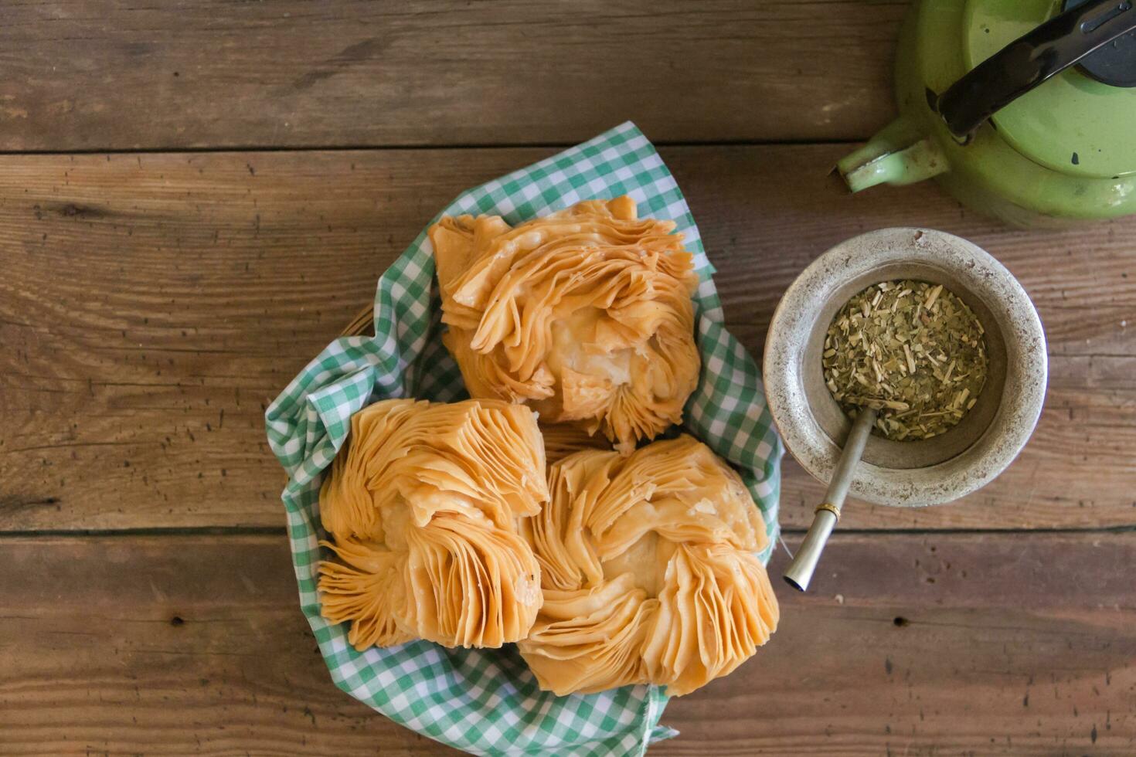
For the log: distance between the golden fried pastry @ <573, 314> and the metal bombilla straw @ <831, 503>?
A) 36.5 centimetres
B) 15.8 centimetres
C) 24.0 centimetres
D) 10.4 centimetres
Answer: D
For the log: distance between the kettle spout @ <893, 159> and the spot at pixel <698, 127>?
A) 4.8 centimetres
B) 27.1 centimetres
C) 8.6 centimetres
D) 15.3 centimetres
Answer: C
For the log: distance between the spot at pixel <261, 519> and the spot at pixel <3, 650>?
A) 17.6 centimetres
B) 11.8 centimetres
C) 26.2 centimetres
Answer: B
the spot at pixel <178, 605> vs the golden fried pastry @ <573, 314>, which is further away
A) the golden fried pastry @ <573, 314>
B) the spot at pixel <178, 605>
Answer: B
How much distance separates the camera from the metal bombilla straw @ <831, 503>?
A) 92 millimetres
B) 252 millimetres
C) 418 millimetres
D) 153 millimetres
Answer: C
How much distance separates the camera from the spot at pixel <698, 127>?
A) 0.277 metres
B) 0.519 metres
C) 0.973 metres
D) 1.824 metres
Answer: B
